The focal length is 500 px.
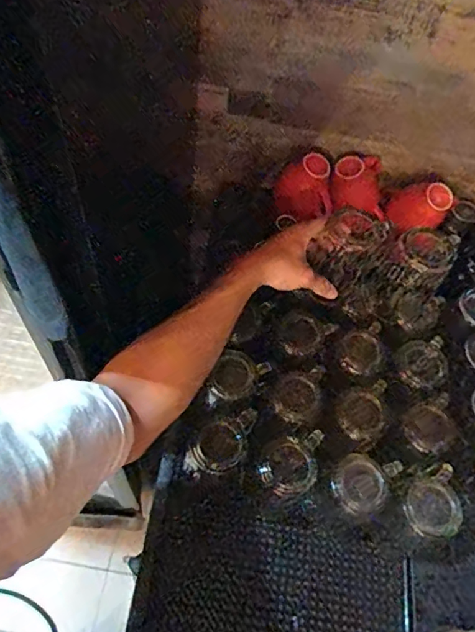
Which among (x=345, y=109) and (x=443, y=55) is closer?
(x=443, y=55)

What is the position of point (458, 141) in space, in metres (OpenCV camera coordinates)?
(0.354, -0.281, 0.785)

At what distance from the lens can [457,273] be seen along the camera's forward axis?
2.599 feet

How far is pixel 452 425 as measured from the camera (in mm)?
587

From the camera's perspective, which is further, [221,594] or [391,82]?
[391,82]

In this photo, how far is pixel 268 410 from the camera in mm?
574

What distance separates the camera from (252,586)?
22.64 inches

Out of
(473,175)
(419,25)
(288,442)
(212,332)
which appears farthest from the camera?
(473,175)

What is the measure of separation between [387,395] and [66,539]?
3.610ft

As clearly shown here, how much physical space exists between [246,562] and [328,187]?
53.9 centimetres

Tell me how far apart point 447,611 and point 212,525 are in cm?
28.8

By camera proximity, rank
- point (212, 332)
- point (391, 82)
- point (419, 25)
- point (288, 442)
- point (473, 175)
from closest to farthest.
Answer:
point (212, 332), point (288, 442), point (419, 25), point (391, 82), point (473, 175)

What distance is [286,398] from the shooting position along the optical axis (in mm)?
581

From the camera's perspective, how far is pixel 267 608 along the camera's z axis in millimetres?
568

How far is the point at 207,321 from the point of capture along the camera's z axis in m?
0.491

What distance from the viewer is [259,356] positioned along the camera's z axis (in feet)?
1.937

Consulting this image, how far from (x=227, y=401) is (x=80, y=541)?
1.013 meters

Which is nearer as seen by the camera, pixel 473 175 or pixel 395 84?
pixel 395 84

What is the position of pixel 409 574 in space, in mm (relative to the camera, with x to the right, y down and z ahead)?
(202, 303, 603)

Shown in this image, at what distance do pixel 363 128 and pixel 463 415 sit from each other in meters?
0.463

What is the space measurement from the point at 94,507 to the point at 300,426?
0.749m

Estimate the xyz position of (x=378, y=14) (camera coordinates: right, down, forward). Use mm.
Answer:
(187, -400, 639)

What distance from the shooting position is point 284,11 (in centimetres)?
64.3
